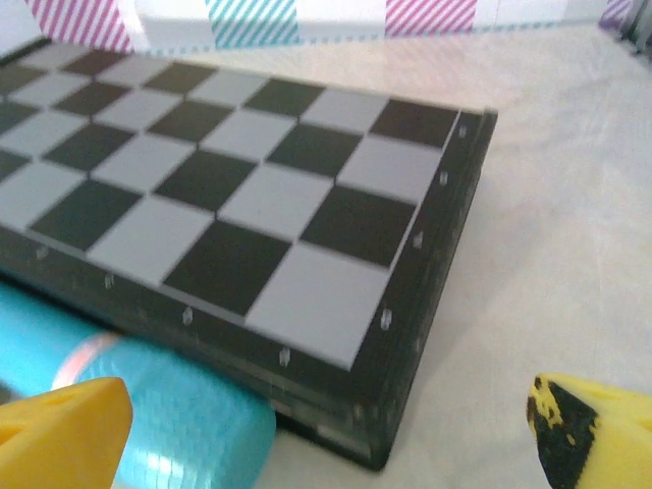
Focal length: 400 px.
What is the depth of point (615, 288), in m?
0.19
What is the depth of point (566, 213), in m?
0.22
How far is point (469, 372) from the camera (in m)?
0.17
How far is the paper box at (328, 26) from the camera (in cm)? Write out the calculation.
Actual size ≈ 50.1 cm
Opposite edges: (40, 26), (536, 26)
Apparent size = 536 − 40 = 496 px
Distance from the camera = focal length × actual size / apparent size = 400 × 50.1 / 496 = 40.4 cm
